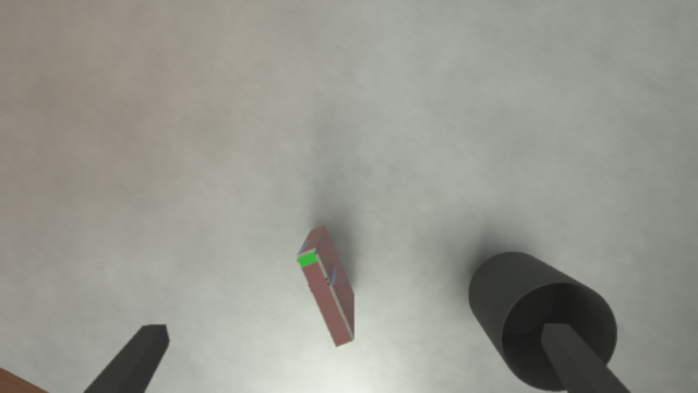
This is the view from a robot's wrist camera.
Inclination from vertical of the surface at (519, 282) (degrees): 1
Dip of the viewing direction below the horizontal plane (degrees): 83
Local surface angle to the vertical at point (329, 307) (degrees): 90
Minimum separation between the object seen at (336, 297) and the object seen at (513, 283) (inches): 3.6
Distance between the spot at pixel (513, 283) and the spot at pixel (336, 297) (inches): 4.7
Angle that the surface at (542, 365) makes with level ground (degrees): 89
